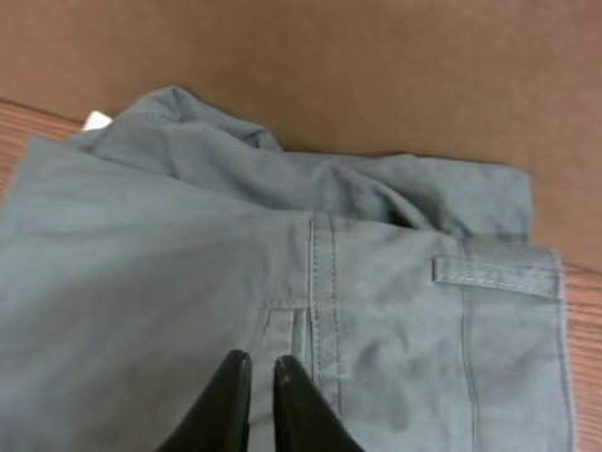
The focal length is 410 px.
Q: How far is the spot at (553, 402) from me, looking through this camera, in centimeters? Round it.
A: Around 19 cm
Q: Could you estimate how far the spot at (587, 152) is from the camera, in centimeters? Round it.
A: Around 18 cm
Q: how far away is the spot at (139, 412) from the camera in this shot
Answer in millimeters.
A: Around 179 mm
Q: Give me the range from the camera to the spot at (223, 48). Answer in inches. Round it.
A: Around 7 in
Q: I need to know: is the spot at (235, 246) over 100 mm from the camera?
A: Yes
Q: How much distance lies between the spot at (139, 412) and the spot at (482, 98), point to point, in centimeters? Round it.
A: Around 20 cm
